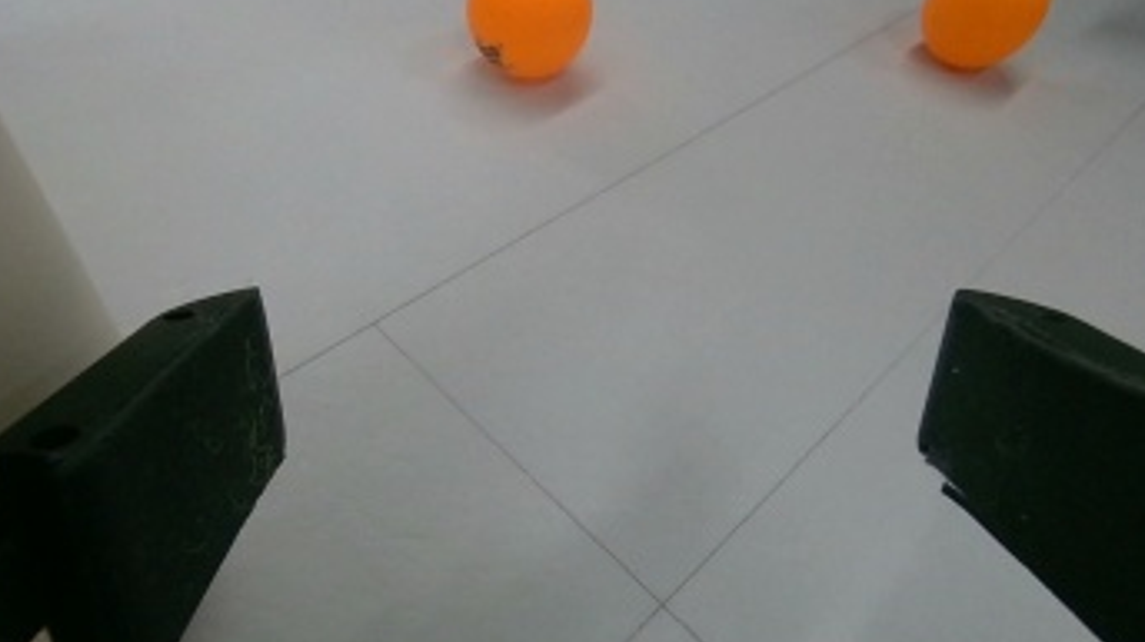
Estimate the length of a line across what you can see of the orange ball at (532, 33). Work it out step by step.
Physical span ~ 3.5 cm
Edges: (474, 33), (587, 33)
Span in pixels = 587 - 474 = 113 px
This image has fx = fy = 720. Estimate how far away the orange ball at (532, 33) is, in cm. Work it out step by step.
Depth = focal length * physical span / span in pixels = 720 * 3.5 / 113 = 22.3 cm
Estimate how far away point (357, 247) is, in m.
0.187
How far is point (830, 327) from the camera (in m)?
0.184
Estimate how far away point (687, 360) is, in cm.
17.3
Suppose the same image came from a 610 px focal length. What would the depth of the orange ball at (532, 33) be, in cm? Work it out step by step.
Depth = focal length * physical span / span in pixels = 610 * 3.5 / 113 = 18.9 cm
